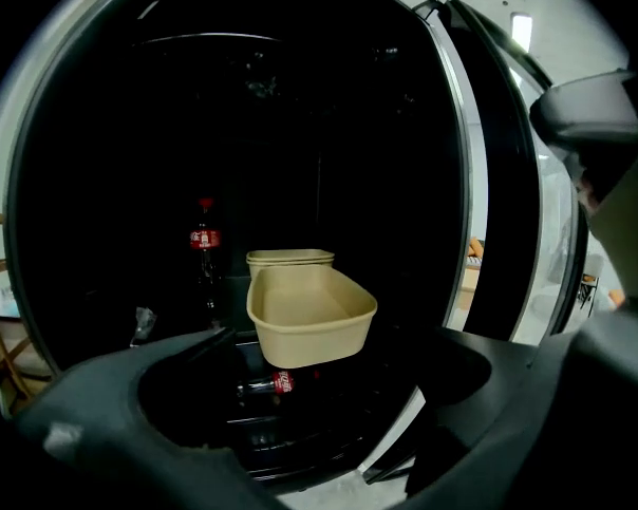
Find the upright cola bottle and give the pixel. <205, 245>
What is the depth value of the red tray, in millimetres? I can't answer that: there isn't a red tray in the photo.
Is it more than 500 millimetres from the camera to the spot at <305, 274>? Nope
